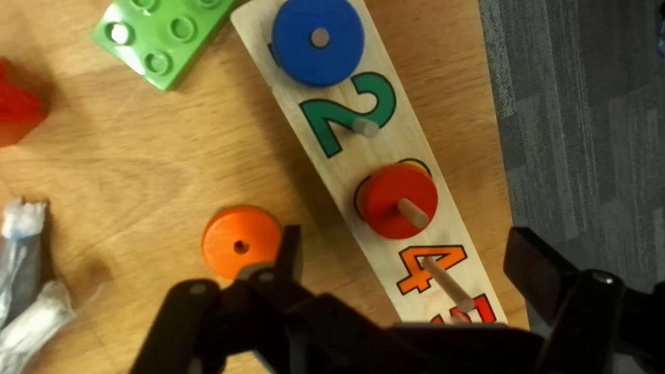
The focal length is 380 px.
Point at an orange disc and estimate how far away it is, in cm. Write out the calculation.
Location: (243, 231)
Edges: (203, 256), (277, 223)
Apparent span = √((277 - 203)² + (256 - 223)²) = 81 px
Real span ≈ 3.8 cm
Distance = focal length · real span / apparent span = 380 · 3.8 / 81 = 17.8 cm
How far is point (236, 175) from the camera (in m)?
0.183
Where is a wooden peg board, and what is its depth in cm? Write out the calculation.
Location: (347, 155)
Edges: (328, 189), (424, 135)
Apparent span = √((424 - 328)² + (189 - 135)²) = 110 px
Real span ≈ 5.4 cm
Distance = focal length · real span / apparent span = 380 · 5.4 / 110 = 18.7 cm
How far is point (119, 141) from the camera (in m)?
0.170
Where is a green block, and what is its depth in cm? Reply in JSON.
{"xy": [153, 31], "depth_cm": 14.5}
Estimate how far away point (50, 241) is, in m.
0.175
